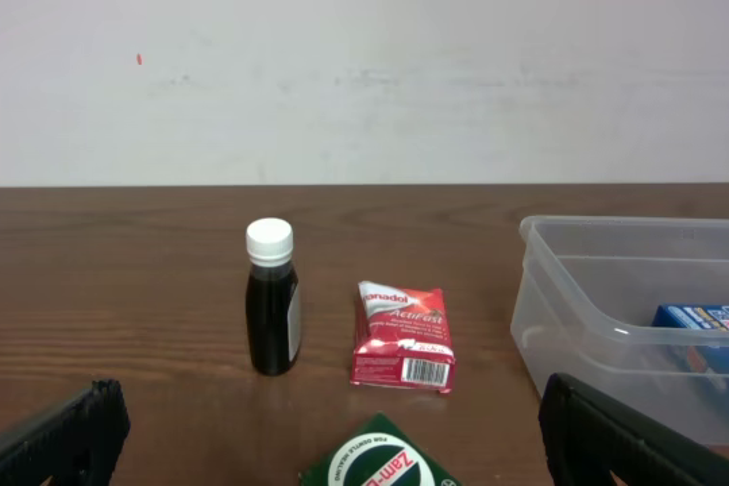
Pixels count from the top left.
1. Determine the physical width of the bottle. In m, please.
0.036 m
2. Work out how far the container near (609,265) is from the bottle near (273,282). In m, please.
0.236 m
